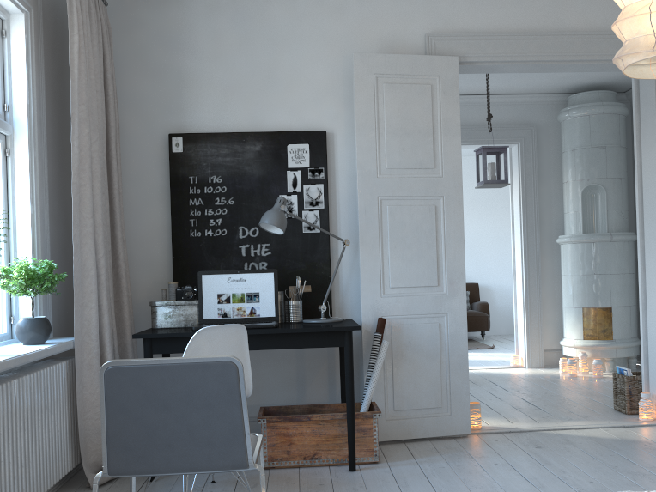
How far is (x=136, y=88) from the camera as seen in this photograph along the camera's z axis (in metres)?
4.69

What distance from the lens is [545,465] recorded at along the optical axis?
388 cm

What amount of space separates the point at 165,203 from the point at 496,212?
8.05 m

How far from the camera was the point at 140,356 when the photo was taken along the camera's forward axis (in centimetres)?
463

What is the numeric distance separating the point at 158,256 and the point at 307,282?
921 millimetres

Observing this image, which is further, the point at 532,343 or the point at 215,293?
the point at 532,343

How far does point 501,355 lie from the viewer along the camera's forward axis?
896 centimetres

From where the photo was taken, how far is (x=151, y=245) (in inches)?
183

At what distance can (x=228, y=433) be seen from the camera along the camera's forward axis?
2.31 m

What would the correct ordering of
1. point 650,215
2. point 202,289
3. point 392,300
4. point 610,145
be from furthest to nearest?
point 610,145
point 650,215
point 392,300
point 202,289

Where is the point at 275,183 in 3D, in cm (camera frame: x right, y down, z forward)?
(-32, -38, 465)

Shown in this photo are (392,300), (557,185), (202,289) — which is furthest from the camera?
(557,185)

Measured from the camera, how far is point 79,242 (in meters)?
3.81

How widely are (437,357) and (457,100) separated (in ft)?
5.18

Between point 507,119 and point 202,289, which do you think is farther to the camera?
point 507,119

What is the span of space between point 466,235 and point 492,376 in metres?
4.85

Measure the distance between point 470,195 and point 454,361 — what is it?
752 centimetres

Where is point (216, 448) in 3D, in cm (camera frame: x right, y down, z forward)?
(-34, 62, 232)

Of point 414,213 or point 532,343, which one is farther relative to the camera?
point 532,343

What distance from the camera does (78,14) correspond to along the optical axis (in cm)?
388

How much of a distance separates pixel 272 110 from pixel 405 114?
0.82 metres

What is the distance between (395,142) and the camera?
4.60 m

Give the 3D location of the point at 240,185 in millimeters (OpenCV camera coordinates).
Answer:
(-526, -363, 4640)
